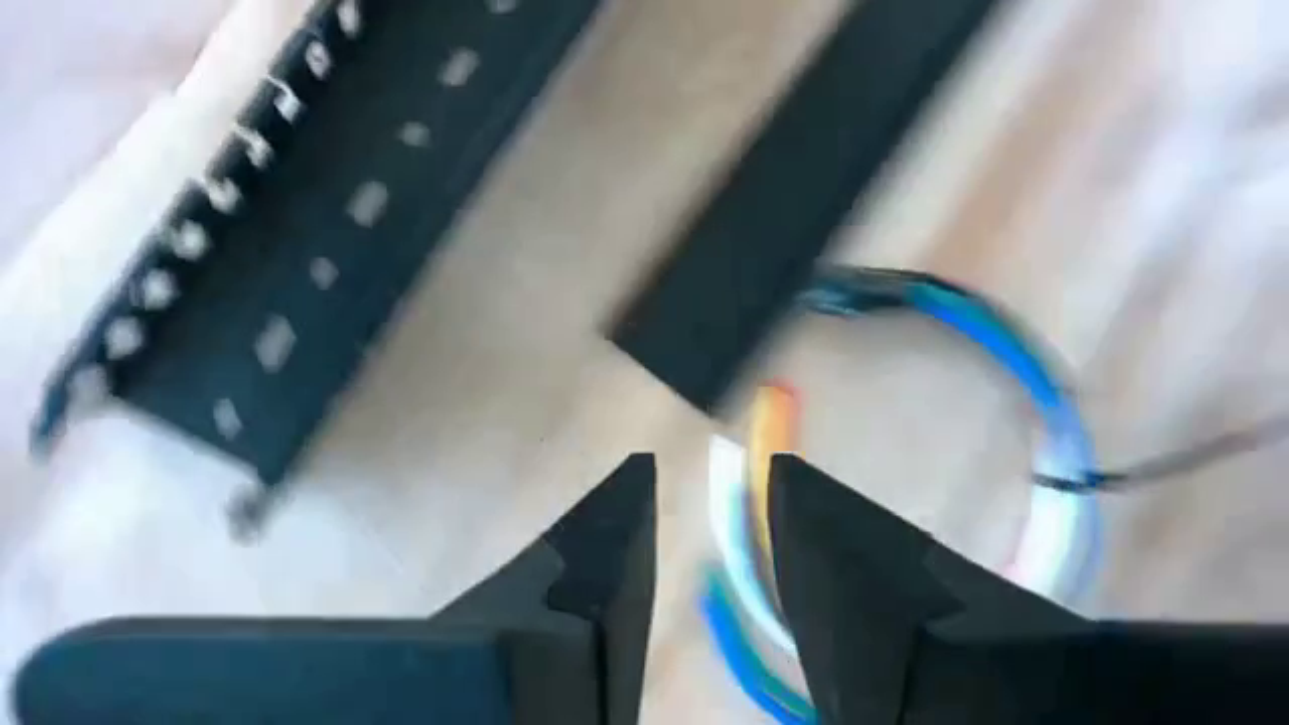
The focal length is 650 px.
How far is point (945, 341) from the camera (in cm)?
28.9
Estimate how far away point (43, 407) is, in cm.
18.0
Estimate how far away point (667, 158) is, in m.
0.239
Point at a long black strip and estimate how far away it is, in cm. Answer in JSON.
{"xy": [691, 329], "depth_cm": 24.7}
